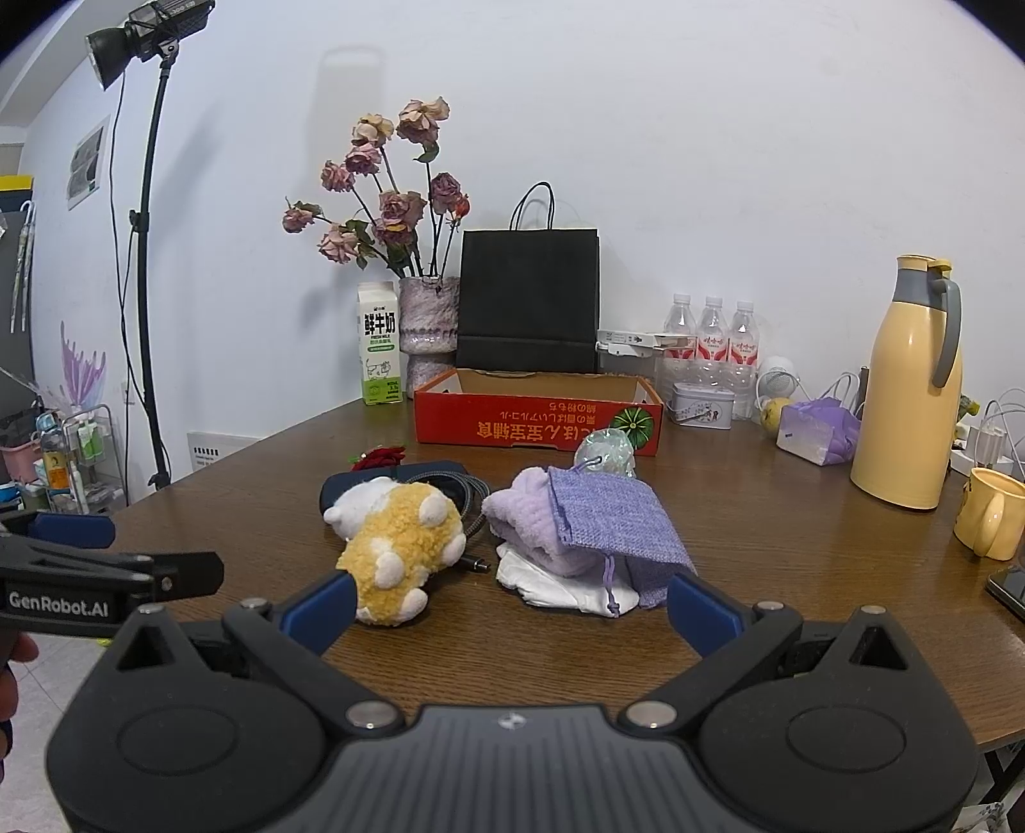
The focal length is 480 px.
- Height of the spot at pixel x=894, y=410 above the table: 0.115 m
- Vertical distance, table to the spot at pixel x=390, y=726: 0.145 m
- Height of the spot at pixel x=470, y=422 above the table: 0.036 m
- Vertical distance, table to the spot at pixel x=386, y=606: 0.024 m
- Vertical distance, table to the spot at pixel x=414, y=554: 0.045 m
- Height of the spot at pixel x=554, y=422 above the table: 0.041 m
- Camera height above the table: 0.195 m
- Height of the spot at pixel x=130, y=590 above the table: 0.118 m
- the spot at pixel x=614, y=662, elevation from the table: 0.000 m
